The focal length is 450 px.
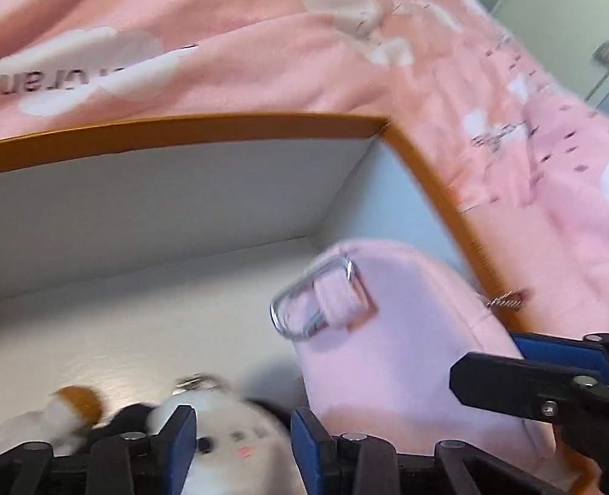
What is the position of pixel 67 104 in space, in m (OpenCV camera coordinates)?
(-0.157, -0.105, 0.268)

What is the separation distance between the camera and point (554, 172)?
0.445m

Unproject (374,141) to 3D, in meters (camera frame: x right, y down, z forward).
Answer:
(0.041, -0.061, 0.250)

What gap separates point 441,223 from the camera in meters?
0.228

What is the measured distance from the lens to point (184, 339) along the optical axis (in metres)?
0.236

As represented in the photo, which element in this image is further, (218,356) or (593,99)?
(593,99)

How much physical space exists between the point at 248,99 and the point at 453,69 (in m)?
0.495

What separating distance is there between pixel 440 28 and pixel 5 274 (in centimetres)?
93.6

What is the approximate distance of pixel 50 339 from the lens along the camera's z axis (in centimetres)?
20.3

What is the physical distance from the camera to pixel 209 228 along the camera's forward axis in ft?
0.816

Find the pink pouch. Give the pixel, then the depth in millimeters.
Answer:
[399,356], 163 millimeters

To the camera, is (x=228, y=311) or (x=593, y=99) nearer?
(x=228, y=311)

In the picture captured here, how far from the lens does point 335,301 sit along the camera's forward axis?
0.176 metres

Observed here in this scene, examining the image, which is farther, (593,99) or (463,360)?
(593,99)

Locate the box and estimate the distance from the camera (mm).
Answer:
(97,135), 156 mm

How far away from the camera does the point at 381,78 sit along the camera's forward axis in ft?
1.485

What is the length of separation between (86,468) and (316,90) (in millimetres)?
345

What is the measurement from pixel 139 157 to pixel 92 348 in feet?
0.344

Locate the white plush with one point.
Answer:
(236, 452)

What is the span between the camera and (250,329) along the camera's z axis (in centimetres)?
25.6
